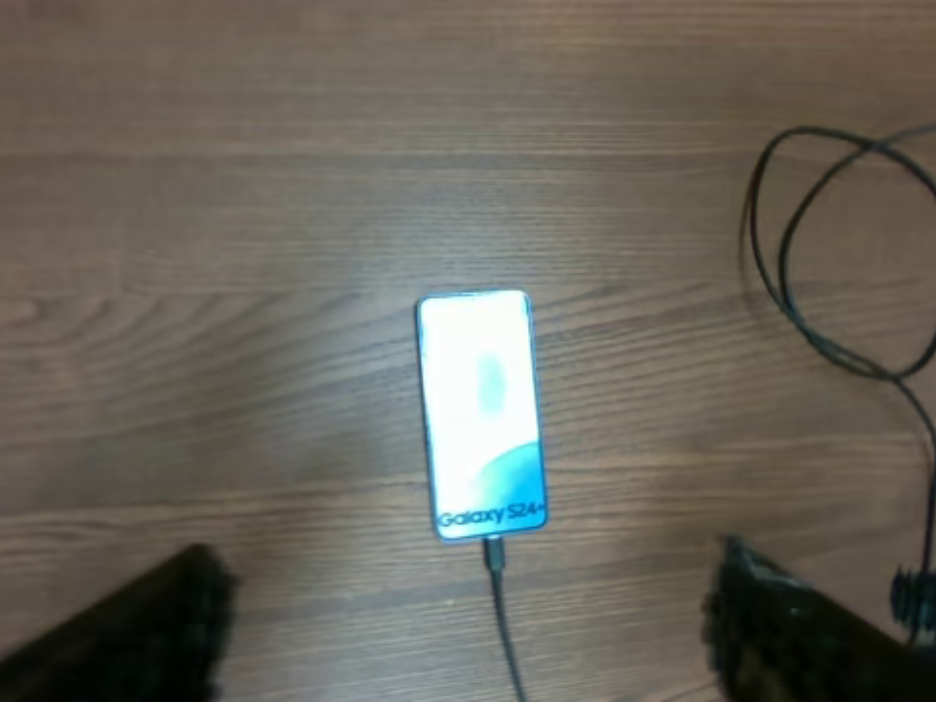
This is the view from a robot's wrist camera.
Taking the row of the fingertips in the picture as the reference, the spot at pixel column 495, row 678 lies below it.
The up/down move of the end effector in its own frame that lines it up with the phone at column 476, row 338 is 10 cm down.
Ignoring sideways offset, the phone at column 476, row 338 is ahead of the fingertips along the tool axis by 31 cm.
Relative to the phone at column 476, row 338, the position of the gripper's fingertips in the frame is lower.
